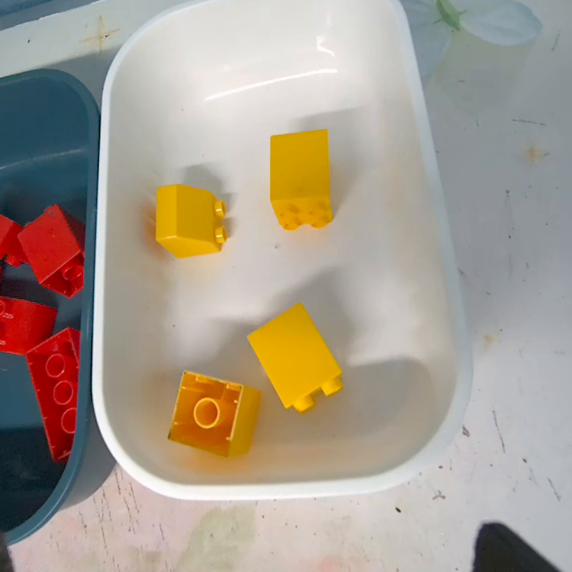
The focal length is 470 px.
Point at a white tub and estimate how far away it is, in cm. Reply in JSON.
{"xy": [280, 63], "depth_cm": 30.2}
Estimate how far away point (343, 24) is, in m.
0.27
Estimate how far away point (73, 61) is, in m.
0.37
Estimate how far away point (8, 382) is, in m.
0.31
